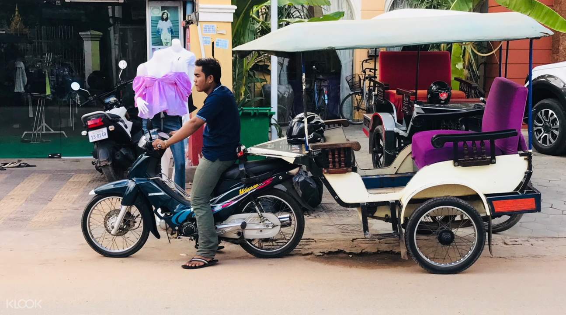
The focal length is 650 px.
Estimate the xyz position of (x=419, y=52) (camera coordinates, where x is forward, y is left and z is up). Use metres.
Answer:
(9.48, -2.00, 1.53)

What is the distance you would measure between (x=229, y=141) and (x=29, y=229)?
2682 mm

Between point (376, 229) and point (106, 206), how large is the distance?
9.29 feet

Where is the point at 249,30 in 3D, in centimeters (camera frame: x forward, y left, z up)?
(1105, 57, 216)

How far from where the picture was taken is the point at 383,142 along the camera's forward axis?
841cm

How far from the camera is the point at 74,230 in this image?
6836 millimetres

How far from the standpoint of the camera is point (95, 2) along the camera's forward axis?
1027cm

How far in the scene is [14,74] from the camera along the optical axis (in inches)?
417

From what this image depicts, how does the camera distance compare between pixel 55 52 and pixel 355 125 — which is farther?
pixel 355 125

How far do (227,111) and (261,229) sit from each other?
1.08 meters

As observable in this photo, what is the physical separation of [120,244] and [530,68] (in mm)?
4128

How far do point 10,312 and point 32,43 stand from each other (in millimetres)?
6976

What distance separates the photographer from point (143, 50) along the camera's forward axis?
10.5 m

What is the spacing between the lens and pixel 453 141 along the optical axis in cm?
547

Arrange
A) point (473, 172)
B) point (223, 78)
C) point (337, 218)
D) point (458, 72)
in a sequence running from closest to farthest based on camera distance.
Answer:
point (473, 172) < point (337, 218) < point (223, 78) < point (458, 72)

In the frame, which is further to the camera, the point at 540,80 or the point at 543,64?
the point at 543,64

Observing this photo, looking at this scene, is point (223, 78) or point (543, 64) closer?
point (223, 78)

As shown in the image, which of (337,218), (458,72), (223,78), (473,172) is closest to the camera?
(473,172)

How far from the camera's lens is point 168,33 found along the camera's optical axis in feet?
32.6

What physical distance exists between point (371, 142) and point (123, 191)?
4.22 metres

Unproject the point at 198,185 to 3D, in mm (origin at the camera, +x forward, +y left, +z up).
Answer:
(5641, 736, -241)

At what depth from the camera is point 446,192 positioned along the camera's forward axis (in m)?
5.61

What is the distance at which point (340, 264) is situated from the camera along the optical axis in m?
5.77
